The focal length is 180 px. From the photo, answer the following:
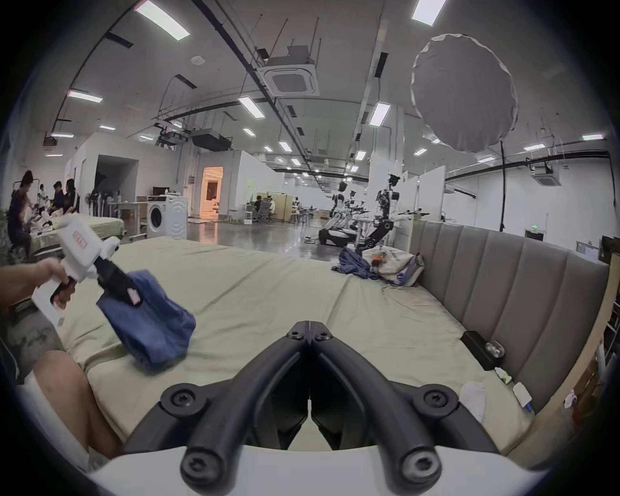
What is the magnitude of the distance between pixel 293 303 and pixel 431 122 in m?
1.46

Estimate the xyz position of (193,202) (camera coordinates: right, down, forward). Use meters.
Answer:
(-4.994, -1.981, 6.759)

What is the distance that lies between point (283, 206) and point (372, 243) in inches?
220.55

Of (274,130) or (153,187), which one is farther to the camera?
(274,130)

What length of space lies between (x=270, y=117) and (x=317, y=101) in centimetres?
189.4

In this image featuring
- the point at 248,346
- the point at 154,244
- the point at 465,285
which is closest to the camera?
the point at 248,346

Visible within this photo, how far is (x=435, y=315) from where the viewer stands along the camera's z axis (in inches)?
21.71

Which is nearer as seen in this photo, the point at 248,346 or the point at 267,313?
the point at 248,346

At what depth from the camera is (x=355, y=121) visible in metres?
5.98

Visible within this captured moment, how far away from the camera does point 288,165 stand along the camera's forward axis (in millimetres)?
7845

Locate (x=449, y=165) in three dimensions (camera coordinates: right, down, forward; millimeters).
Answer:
(6483, -3817, 6326)

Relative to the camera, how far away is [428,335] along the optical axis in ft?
1.45

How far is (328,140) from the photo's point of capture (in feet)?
24.11

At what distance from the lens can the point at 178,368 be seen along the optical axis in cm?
24.5

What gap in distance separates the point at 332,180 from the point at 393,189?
5.36m

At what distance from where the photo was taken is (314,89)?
9.004ft

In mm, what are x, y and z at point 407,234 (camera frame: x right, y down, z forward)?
(1992, -281, 3433)

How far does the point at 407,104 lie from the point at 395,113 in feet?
2.06

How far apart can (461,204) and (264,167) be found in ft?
31.51

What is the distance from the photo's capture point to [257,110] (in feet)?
12.91

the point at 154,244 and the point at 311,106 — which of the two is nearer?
the point at 154,244

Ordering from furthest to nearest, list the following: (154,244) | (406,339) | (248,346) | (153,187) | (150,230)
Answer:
1. (153,187)
2. (150,230)
3. (154,244)
4. (406,339)
5. (248,346)

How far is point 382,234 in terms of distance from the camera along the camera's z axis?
265.0 centimetres
